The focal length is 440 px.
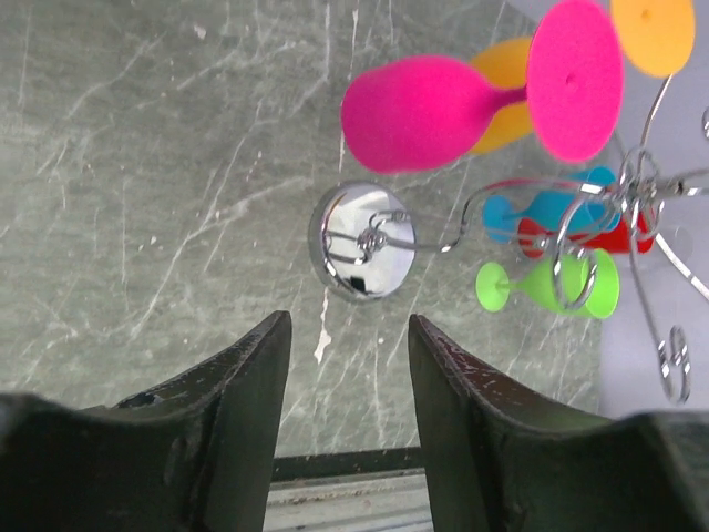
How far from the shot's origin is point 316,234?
0.49m

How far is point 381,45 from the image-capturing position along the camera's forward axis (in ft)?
1.86

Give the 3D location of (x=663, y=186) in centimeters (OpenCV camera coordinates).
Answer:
(18.3, -4.9, 25.3)

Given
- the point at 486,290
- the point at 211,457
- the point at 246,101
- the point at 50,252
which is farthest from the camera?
the point at 486,290

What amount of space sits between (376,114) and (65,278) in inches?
11.70

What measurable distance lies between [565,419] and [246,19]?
0.52 m

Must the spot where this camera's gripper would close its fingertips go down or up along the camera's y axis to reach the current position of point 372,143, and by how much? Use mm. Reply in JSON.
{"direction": "up", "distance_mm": 112}

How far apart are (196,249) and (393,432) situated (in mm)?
327

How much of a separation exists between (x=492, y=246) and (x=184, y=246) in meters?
0.45

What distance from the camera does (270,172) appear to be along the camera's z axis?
0.47 metres

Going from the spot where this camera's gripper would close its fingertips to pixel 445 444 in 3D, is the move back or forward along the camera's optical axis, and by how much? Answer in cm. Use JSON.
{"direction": "back", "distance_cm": 5.6}

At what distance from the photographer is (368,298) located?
51.4 centimetres

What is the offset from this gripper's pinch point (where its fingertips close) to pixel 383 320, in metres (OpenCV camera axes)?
(0.037, 0.046, 0.396)

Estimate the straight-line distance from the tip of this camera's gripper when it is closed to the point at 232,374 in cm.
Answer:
6.4

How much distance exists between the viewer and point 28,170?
36.0cm

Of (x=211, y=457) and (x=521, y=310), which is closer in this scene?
(x=211, y=457)

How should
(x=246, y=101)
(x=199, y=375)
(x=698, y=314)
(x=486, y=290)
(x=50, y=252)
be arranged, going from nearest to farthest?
1. (x=199, y=375)
2. (x=50, y=252)
3. (x=246, y=101)
4. (x=486, y=290)
5. (x=698, y=314)

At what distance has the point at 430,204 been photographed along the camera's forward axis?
59.6 centimetres

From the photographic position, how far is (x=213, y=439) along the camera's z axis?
69 millimetres

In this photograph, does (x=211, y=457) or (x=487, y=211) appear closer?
(x=211, y=457)

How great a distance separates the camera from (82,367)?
1.227ft

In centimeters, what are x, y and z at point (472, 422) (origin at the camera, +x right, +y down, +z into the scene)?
(2.0, 2.6, 7.4)

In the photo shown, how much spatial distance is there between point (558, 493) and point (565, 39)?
0.21 metres

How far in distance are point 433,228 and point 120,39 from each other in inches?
16.38

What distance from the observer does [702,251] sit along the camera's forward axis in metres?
0.73

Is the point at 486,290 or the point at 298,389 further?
the point at 486,290

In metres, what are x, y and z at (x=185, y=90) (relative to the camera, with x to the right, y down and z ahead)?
(-0.169, -0.179, 0.431)
